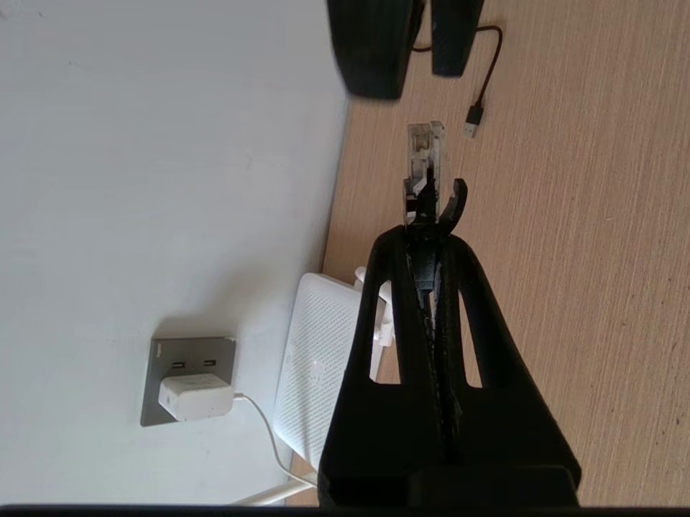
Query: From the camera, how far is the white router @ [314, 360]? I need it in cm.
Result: 50.8 cm
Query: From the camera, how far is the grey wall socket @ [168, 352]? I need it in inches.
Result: 18.5 in
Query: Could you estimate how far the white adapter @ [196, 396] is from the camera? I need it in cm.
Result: 45.4 cm
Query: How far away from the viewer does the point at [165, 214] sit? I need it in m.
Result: 0.455 m
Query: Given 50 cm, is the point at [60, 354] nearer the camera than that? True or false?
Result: true
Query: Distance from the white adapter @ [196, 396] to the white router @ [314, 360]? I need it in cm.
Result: 12.3 cm
